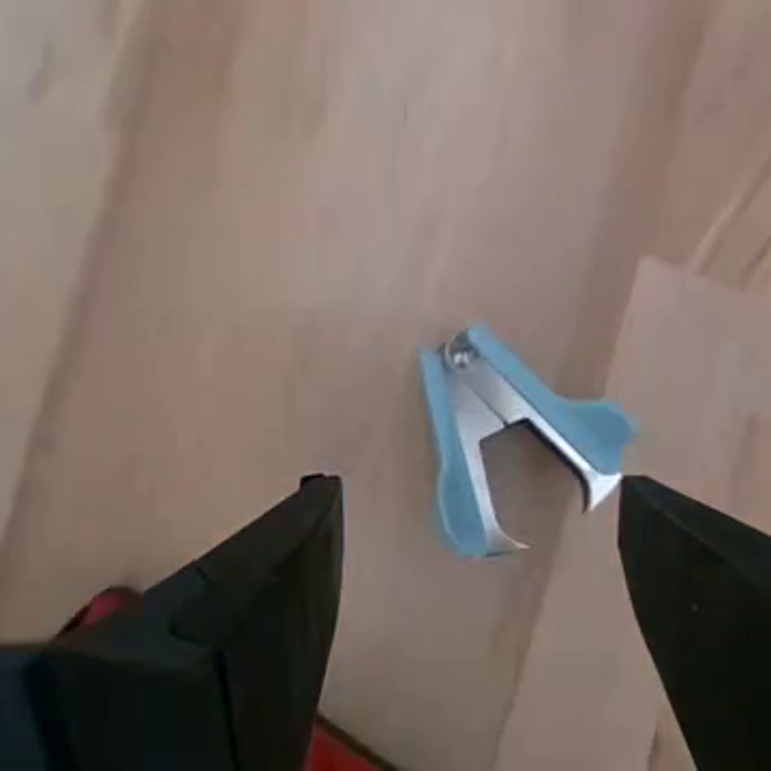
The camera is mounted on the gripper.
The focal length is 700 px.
tcp to the blue staple remover seen at x=487, y=390 along the approach axis, how far -> about 2.6 in
